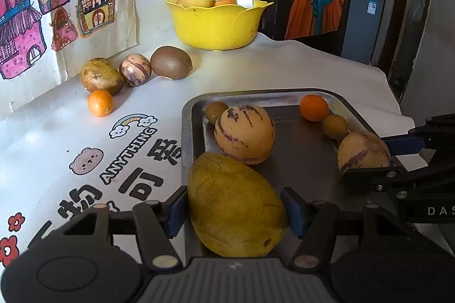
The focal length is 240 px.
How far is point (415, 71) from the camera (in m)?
1.218
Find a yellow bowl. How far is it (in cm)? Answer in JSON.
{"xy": [217, 25], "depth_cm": 38.6}
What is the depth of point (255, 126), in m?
0.192
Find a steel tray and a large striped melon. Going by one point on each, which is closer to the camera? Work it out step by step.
Steel tray: pixel (265, 94), depth ≈ 29.5 cm
Large striped melon: pixel (245, 133), depth ≈ 19.0 cm
Compare the depths: 19.0 < 29.5
Answer: large striped melon
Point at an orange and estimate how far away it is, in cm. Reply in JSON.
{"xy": [100, 103], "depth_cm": 24.9}
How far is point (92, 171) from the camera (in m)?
0.195
